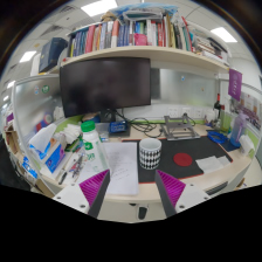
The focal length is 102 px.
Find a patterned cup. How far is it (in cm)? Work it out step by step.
Pixel: (150, 153)
Edge pixels: (139, 153), (160, 153)
Size in pixels = 160 − 139 = 21 px
Physical size ≈ 7.4 cm
Depth = focal length × physical size ÷ size in pixels = 102 × 7.4 ÷ 21 = 35.9 cm
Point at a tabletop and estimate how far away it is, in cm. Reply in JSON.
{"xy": [164, 186], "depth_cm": 9.6}
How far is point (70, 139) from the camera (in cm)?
45.9
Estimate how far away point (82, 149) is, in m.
0.470
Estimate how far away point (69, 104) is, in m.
0.508
